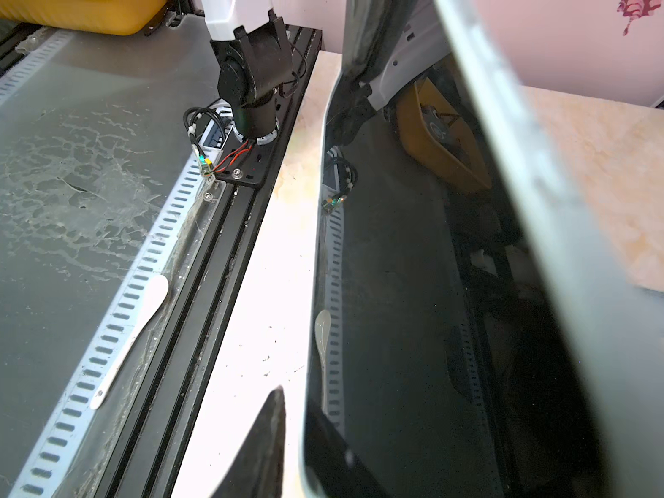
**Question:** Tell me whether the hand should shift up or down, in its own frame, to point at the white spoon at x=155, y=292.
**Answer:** The gripper should go down.

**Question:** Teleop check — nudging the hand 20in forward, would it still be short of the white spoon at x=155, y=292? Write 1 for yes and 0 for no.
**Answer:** 0

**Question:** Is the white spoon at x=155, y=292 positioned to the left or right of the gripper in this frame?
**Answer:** Looks like left.

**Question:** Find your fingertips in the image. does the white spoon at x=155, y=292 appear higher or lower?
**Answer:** The white spoon at x=155, y=292 is higher in the image.

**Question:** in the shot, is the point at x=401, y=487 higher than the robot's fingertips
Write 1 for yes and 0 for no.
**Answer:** 0.

